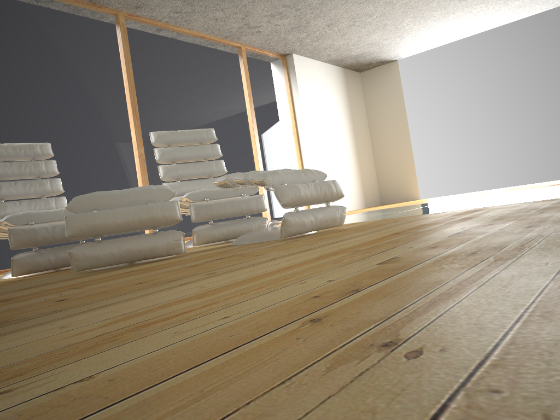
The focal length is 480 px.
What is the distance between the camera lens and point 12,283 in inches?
97.4

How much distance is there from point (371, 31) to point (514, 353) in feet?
22.5

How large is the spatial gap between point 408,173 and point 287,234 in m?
6.24

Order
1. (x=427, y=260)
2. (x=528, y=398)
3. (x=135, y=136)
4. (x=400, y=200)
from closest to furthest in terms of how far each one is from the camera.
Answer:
(x=528, y=398), (x=427, y=260), (x=135, y=136), (x=400, y=200)

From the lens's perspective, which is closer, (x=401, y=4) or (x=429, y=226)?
(x=429, y=226)

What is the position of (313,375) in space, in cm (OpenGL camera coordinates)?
(3, -17, -45)

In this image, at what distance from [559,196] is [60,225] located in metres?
2.97

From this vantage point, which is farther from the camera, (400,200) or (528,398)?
(400,200)

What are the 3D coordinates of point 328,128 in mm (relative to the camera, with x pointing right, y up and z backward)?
(768, 1066, -7690)

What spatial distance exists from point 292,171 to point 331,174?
4757 millimetres

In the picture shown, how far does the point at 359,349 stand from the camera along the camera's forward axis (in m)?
0.51

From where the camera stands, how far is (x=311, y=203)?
110 inches

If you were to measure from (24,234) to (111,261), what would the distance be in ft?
2.58

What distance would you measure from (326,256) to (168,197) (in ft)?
4.58

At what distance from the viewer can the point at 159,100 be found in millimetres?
5267

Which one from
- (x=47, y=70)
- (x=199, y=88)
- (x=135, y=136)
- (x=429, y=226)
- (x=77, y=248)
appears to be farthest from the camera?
(x=199, y=88)

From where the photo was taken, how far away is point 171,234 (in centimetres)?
253

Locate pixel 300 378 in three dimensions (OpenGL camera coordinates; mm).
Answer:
(19, -169, -448)

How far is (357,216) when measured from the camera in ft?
15.4

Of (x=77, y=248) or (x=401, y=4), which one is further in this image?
(x=401, y=4)

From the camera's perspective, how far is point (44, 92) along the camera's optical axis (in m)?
4.26

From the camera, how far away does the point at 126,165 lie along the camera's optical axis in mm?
4810

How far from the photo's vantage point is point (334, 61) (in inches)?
312
